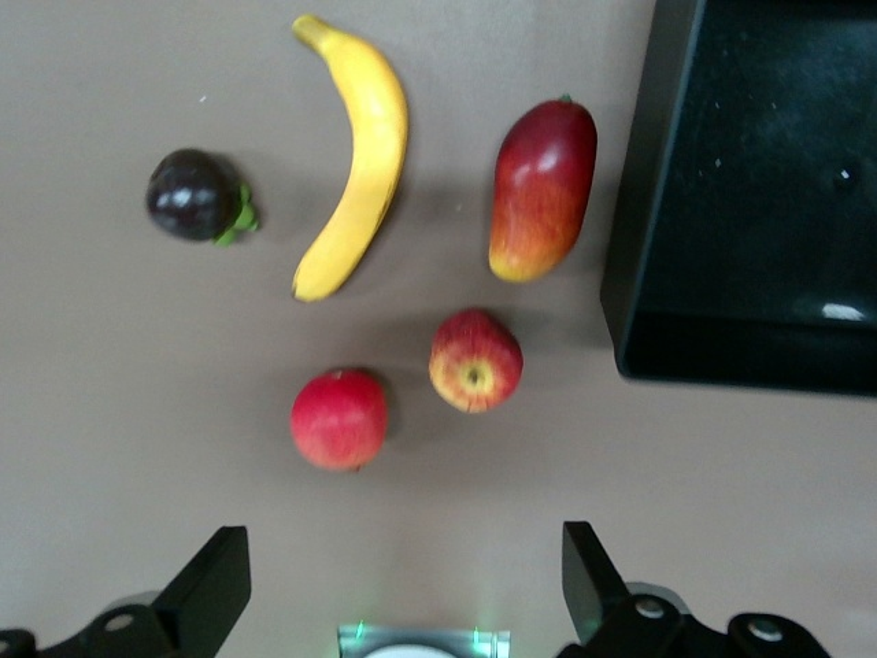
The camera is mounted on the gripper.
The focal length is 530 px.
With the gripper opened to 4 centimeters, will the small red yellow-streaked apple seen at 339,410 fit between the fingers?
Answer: no
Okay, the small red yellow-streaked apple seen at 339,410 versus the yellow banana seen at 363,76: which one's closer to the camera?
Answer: The nearer one is the yellow banana.
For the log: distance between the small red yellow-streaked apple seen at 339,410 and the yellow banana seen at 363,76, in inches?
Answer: Roughly 9.1 inches in a straight line.
